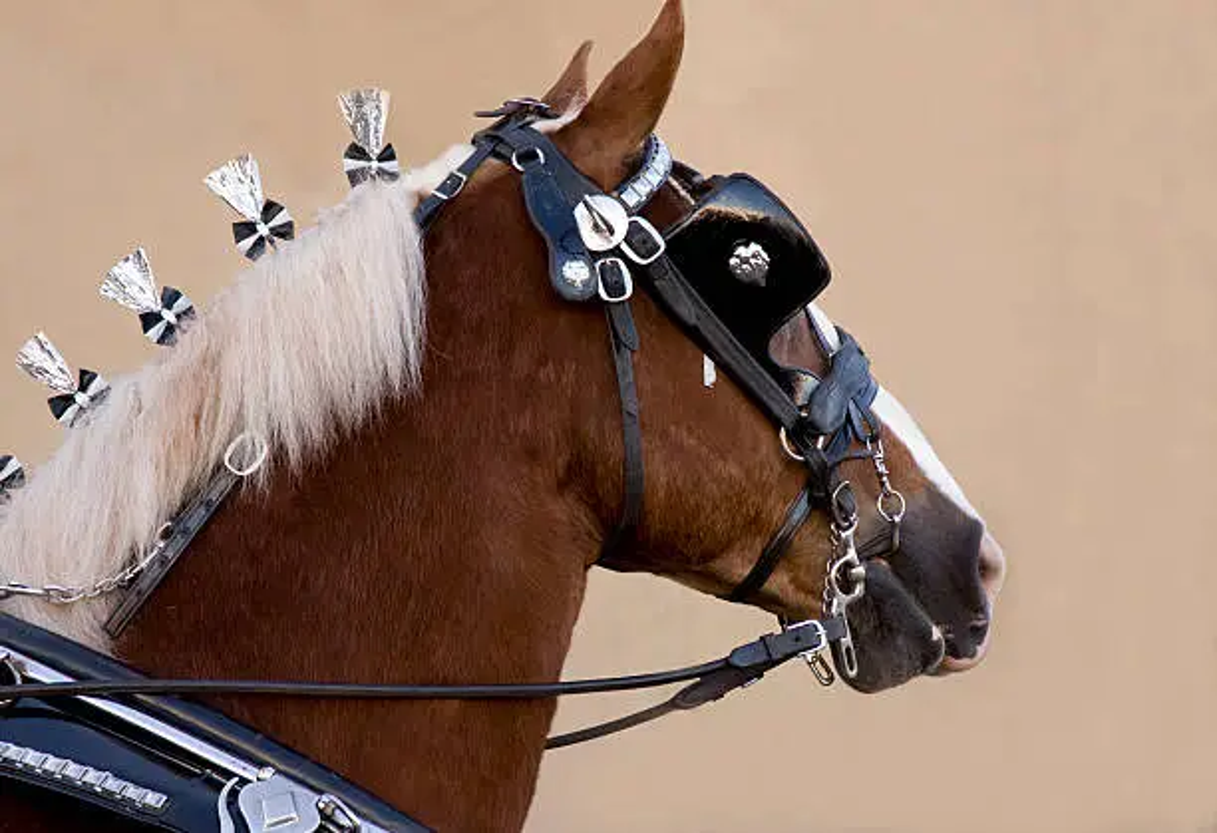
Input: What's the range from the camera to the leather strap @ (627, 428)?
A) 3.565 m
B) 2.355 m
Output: B)
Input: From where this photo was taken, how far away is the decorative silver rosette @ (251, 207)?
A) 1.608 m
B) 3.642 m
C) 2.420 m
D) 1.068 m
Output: C)
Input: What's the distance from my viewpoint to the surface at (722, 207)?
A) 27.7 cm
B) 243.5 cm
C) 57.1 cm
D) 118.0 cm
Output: B)
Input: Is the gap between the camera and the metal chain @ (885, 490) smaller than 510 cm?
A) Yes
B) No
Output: A)
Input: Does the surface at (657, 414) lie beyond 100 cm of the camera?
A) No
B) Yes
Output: B)
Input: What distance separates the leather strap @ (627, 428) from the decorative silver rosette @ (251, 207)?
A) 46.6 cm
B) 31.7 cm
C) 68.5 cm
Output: A)
